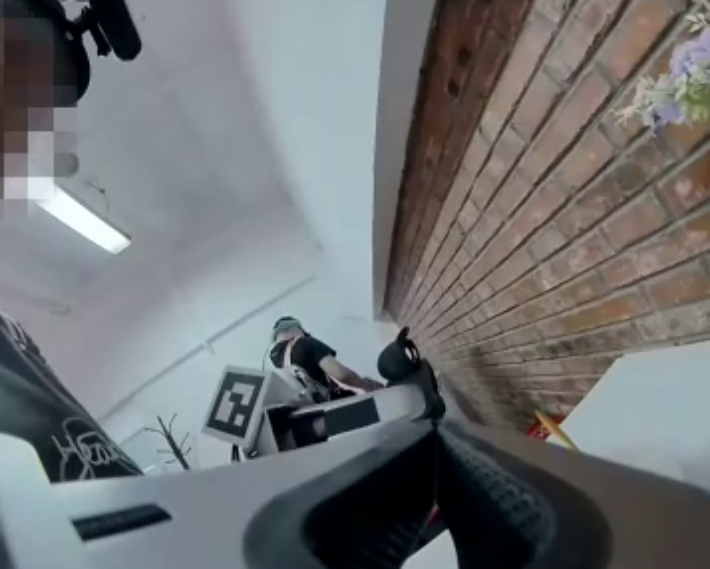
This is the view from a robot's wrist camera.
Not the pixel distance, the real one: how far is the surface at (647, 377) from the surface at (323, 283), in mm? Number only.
2810
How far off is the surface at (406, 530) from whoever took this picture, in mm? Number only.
87
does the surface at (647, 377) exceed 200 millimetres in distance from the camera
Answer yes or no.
Yes.
